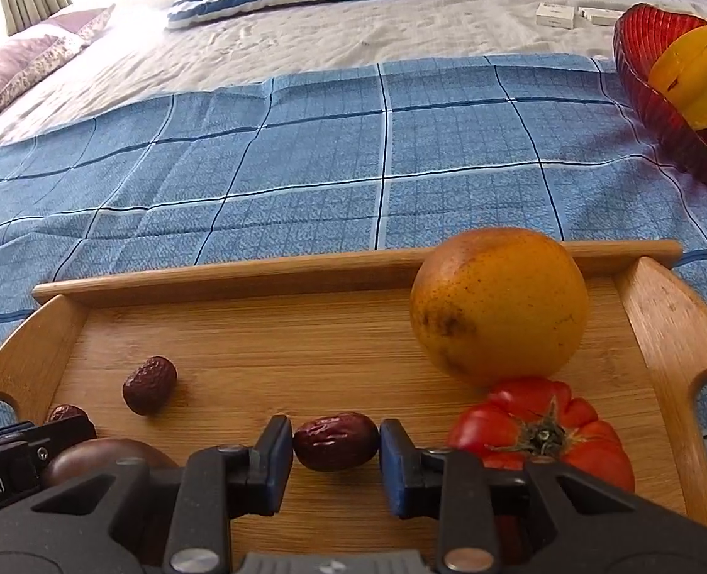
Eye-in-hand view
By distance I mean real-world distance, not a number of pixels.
| measured distance pixel (475, 330) to pixel (607, 228) | 16.3 cm |
| nearer item, pixel (103, 66) vs pixel (561, 319) | pixel (561, 319) |
| range pixel (103, 66) to pixel (407, 183) | 83.9 cm |
| pixel (607, 228) range from camera | 25.3 cm |
| pixel (407, 183) depth from viewpoint | 30.3 cm |
